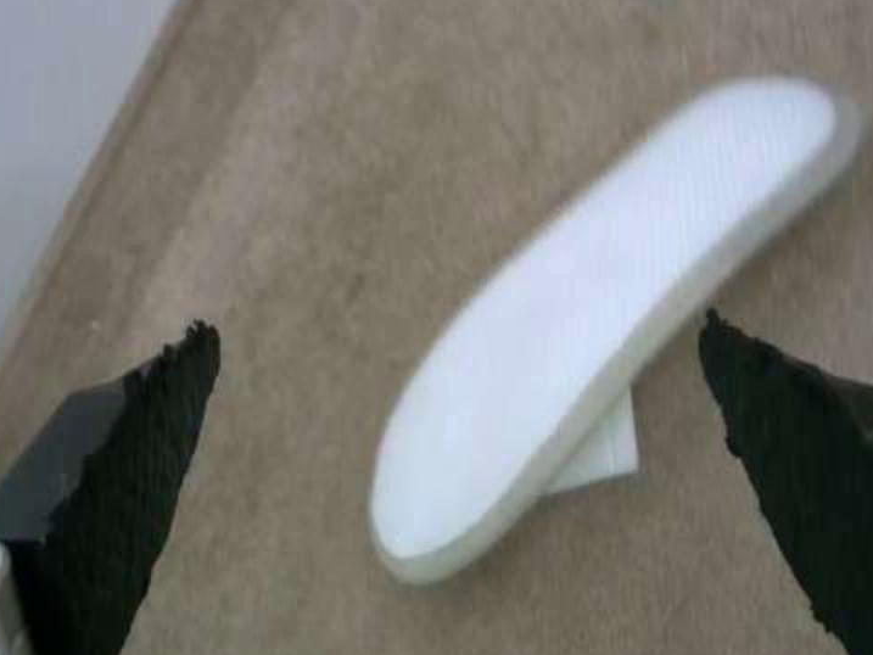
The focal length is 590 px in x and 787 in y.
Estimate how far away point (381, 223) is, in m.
0.39
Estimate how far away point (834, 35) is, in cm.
29.6
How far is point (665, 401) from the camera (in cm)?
27.5
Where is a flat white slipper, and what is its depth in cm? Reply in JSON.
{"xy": [610, 309], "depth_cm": 25.2}
